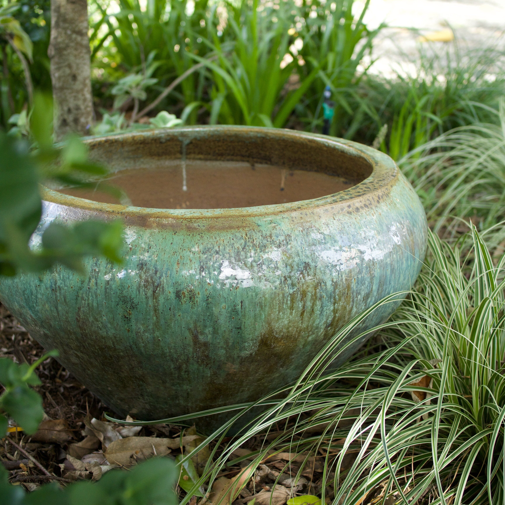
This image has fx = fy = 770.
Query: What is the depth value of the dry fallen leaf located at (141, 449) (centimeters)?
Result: 97.2
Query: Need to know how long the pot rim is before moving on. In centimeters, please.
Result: 42.0
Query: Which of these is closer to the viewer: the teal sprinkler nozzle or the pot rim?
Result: pot rim
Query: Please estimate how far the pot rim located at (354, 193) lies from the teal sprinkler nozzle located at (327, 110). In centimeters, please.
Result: 47.4
